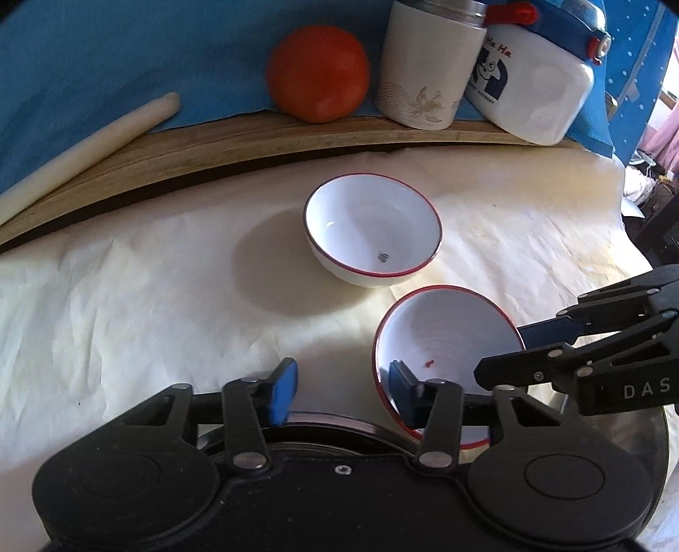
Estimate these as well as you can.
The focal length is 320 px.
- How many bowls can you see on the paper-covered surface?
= Two
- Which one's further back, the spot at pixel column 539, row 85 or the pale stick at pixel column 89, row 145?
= spot at pixel column 539, row 85
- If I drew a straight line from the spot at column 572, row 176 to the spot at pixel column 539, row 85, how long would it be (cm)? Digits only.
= 13.6
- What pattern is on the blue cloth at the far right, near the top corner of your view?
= White dots
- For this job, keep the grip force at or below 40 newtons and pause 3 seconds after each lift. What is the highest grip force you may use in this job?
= 40 newtons
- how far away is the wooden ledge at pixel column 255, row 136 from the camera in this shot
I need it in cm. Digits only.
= 18.3
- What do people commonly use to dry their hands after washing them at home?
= A towel
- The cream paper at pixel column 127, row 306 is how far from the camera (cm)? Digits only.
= 17.9
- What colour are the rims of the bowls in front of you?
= Red
